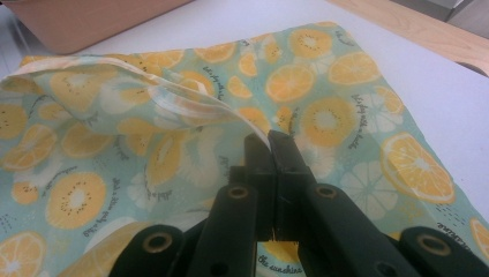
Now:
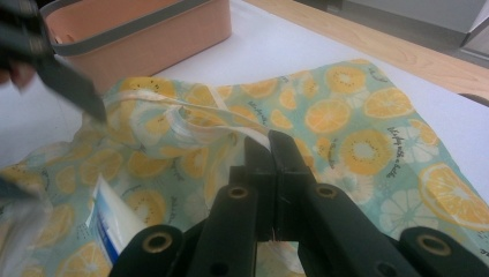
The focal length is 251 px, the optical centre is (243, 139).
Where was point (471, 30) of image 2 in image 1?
[455, 6]
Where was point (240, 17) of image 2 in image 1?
out of view
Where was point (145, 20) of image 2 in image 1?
out of view
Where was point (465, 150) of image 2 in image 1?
[457, 121]
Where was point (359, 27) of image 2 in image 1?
out of view
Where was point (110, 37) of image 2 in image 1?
out of view
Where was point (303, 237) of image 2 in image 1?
on the gripper
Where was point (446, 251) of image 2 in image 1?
on the gripper
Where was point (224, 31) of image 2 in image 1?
out of view
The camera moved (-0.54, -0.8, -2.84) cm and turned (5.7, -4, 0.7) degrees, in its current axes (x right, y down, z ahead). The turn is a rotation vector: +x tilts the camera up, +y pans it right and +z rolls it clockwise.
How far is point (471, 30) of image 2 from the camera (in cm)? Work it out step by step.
Same point in image 1: (455, 6)
Lens distortion: small
Without the rotation = (455, 6) rotated by (-5.7, 4, -0.7) degrees = (474, 27)
Shift in x = 474 - 471 = 3 px, too small to triangulate
Depth ≈ 129.4 cm
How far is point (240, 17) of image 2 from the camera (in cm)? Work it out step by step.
Same point in image 1: out of view, so can't triangulate
Depth ≈ 46.2 cm
